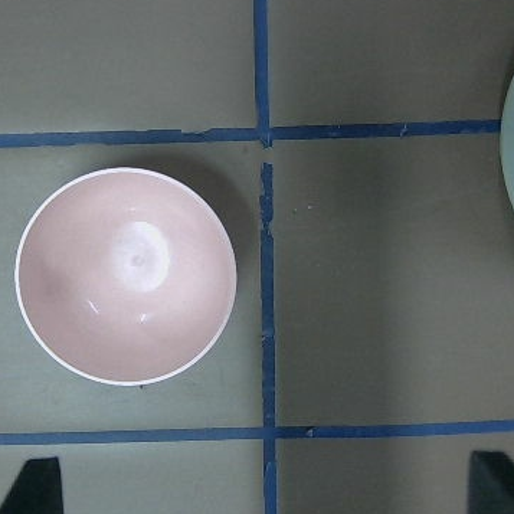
Operator: The bowl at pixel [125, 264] within 6.7 in of the fingers' ends?
Robot: no
